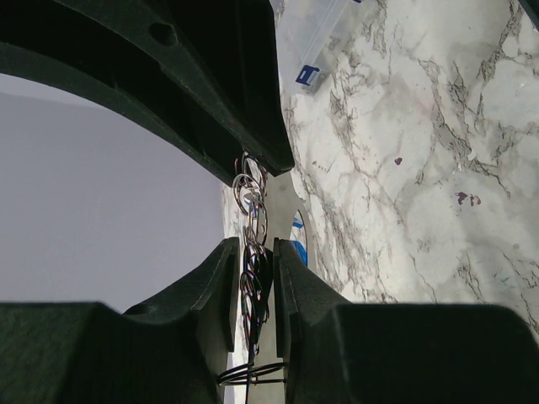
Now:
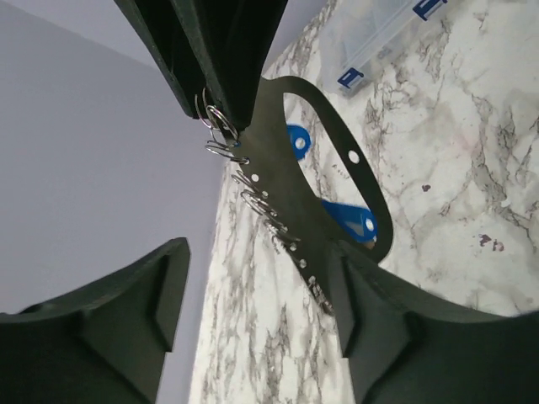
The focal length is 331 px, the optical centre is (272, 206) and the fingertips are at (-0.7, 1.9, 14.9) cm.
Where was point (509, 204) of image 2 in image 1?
[476, 155]
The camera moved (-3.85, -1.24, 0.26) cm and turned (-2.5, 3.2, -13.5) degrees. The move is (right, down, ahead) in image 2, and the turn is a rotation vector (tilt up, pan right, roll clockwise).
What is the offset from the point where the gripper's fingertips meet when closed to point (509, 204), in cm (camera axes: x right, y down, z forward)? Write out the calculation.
In image 1: (476, 155)
Lens distortion: small
Without the rotation = (476, 155) rotated by (2.5, -3.2, 13.5) degrees = (460, 188)
Disparity in x = 460 - 509 = -49 px
Pixels from centre = 460 - 272 = 188 px
Depth = (focal length * move right - pixels from centre * move ahead) / disparity = (331 * (-3.85) - 188 * 0.26) / (-49) = (-1274.35 - 48.88) / (-49) = -1323.23 / (-49) = 27.0 cm
Right of the camera ≈ 19.7 cm
Down from the camera ≈ -0.2 cm
From the fingertips = (right, down, depth) - fingertips = (19.7, -0.2, 27.0) - (-0.7, 1.9, 14.9) = (20.4, -2.1, 12.1) cm
Would the fingertips close on that exact spot? no
